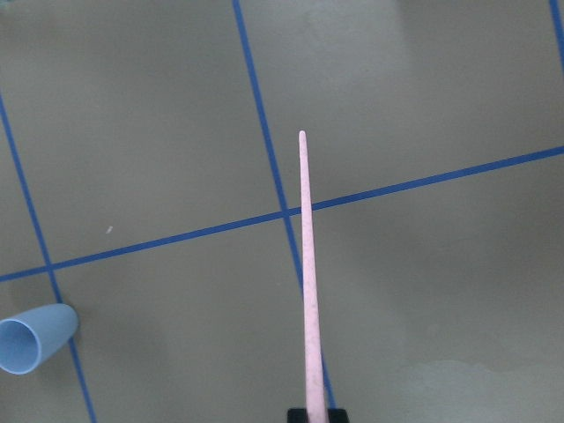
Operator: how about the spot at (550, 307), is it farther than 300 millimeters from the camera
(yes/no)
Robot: Yes.
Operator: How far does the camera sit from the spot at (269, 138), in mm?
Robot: 582
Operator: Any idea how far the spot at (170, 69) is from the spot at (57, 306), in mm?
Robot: 402
